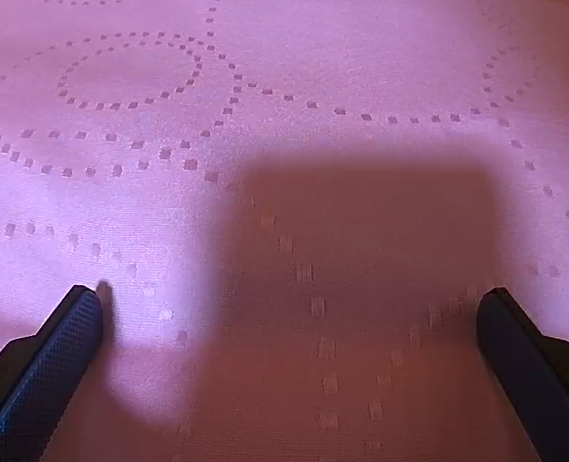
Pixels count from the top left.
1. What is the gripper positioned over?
A pink, patterned cloth surface
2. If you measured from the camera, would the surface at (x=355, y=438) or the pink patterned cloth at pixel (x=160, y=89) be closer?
The surface at (x=355, y=438)
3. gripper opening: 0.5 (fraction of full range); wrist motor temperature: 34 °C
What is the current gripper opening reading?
The gripper opening reads 0.5 of its full range.
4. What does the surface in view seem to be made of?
It seems to be a smooth woven fabric with a slight sheen.
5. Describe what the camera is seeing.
A pinkish-purple cloth with curving lines of small squares fills the view, and a broad shadow falls across the middle and lower part. Two dark gripper fingers reach in from the lower left and lower right corners. Nothing is held between them.
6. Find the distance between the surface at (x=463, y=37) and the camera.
8.4 inches
